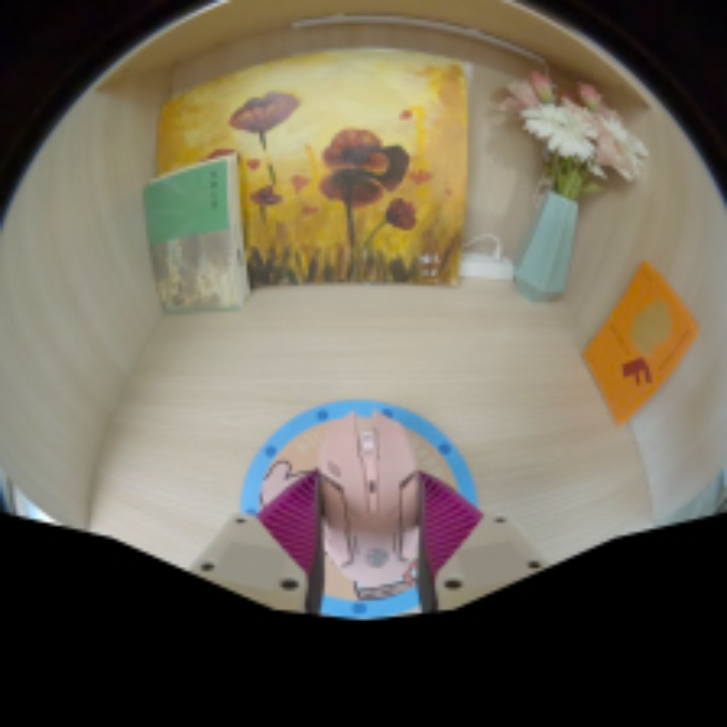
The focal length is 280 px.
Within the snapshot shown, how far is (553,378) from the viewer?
0.32m

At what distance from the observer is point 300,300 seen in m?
0.42

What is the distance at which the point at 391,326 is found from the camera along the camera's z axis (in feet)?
1.24

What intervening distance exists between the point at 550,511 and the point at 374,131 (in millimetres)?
500

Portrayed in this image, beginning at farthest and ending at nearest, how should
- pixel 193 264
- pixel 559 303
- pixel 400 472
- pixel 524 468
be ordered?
pixel 559 303 > pixel 193 264 > pixel 524 468 > pixel 400 472

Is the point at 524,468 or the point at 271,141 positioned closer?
the point at 524,468

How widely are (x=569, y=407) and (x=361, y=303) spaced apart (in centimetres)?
32.6

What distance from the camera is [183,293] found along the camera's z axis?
38.8 cm

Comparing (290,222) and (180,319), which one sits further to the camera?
(180,319)

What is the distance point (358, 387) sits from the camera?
12.33 inches

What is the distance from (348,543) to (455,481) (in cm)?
14.7

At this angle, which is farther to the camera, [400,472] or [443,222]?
[443,222]

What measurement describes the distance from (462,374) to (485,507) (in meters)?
0.16

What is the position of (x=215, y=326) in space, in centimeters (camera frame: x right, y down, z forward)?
(-22.4, -5.5, 38.6)

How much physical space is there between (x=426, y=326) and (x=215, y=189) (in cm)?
35.7

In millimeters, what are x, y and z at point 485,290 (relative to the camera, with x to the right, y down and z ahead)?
(205, -122, 441)

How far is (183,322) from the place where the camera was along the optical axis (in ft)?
1.30

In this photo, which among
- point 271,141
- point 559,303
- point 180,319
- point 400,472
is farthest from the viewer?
point 559,303

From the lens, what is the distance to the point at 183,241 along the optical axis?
33.9 cm

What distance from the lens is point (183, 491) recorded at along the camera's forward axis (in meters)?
0.22

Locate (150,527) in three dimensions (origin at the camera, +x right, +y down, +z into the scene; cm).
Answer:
(-22.2, 17.2, 18.7)

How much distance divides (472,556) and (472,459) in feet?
0.65

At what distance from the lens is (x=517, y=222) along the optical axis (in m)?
0.44
